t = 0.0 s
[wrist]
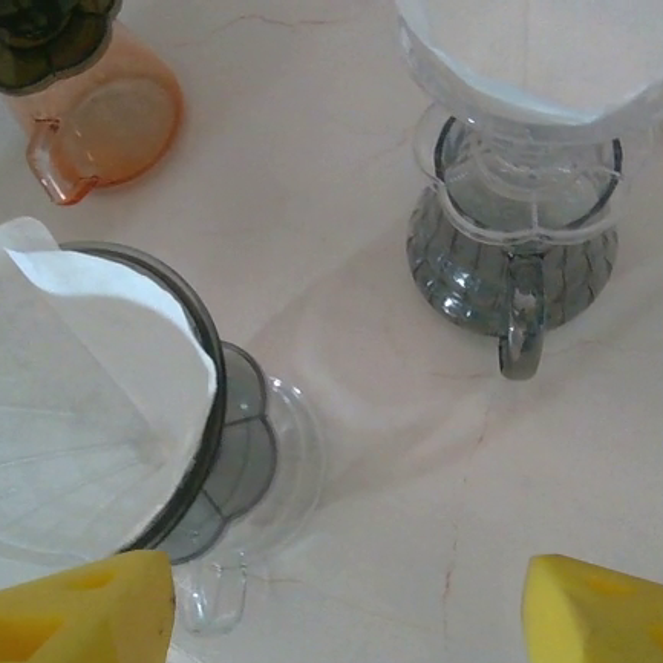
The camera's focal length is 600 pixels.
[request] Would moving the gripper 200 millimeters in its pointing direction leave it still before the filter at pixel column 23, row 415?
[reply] no
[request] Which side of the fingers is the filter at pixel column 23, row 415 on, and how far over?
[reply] 108 millimeters left
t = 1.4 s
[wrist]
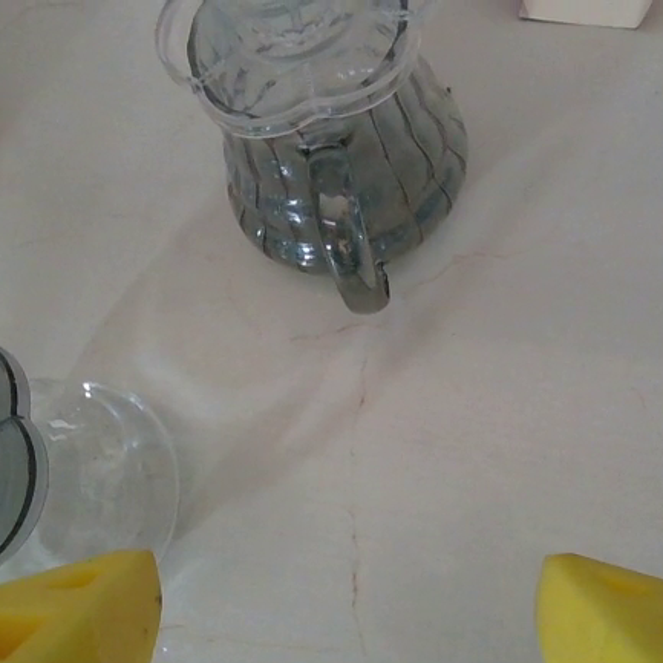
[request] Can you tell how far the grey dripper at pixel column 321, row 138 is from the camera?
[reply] 197 millimeters
